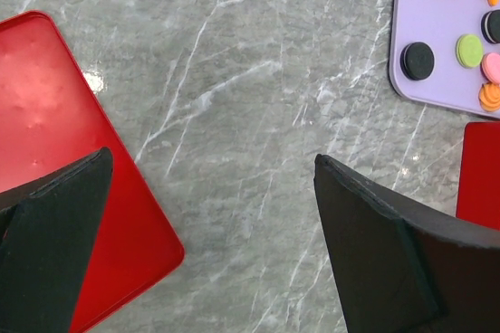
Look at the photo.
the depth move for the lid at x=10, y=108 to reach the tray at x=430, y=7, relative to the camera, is farther
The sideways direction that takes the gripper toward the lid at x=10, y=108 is left.
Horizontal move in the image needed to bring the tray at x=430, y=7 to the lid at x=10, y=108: left.
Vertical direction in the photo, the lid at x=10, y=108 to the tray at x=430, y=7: up.
